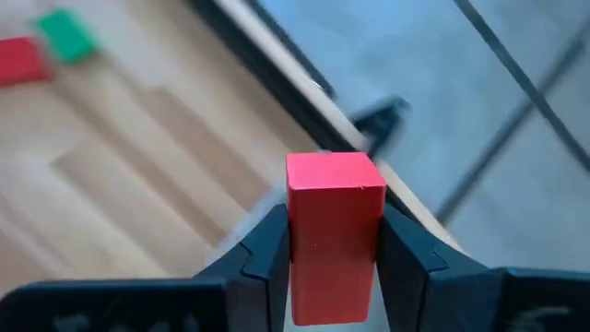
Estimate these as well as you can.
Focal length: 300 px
(1) the camera and the red block at (334,230) less than 2 in apart?
(a) Yes (b) No
Solution: (b)
(2) Depth estimate for the point at (47,124), please.
(a) 9.9 in (b) 20.6 in (c) 4.7 in
Solution: (a)
(3) I want to know how far the point at (572,94) is from the camera.
(a) 31.5 in (b) 66.5 in
Solution: (b)
(4) Quick one: depth of the point at (38,140)?
(a) 29.3 in (b) 16.9 in (c) 9.8 in
Solution: (c)
(5) How far from the camera would you say the point at (59,268) is?
(a) 16.0 in (b) 9.7 in
Solution: (b)
